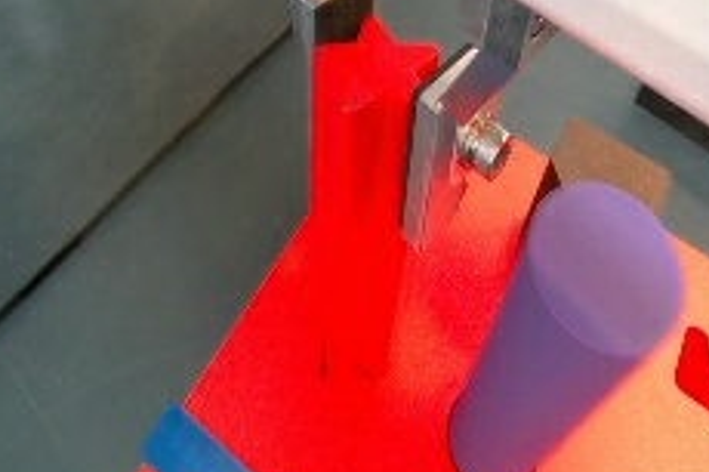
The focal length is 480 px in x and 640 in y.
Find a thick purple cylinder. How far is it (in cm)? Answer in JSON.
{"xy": [596, 282], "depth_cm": 10.0}
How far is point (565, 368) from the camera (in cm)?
10.5
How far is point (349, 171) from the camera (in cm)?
12.8
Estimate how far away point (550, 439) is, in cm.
13.1
